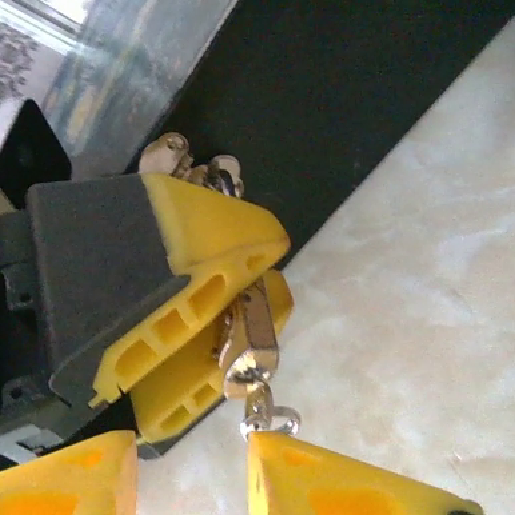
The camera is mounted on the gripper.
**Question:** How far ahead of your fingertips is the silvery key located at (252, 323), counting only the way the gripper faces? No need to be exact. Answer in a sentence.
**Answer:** It's 4 cm.

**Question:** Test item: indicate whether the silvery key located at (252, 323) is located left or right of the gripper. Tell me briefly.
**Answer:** Right, as far as I can tell.

